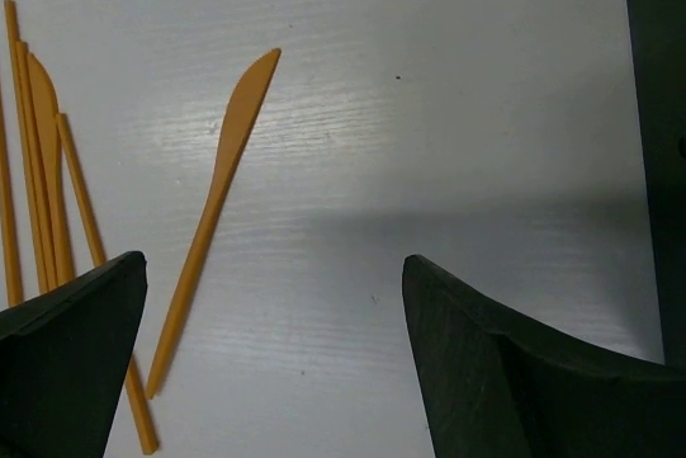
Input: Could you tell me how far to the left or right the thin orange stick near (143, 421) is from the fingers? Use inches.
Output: left: 2.9 in
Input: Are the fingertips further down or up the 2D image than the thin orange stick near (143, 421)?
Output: up
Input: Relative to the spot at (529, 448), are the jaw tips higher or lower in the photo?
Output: higher
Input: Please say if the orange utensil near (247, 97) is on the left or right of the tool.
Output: left
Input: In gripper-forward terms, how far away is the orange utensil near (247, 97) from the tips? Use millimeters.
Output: 99 mm
